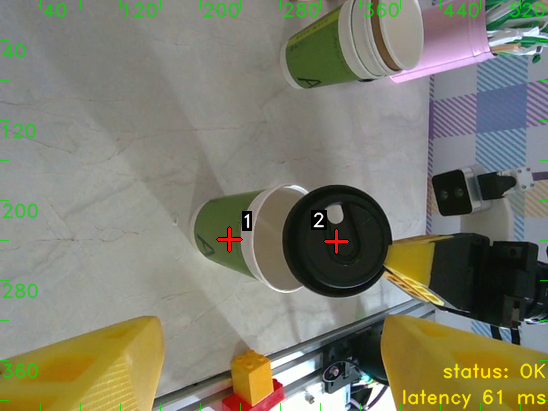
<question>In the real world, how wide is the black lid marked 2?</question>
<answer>8.3 cm</answer>
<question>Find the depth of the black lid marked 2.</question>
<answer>24.8 cm</answer>
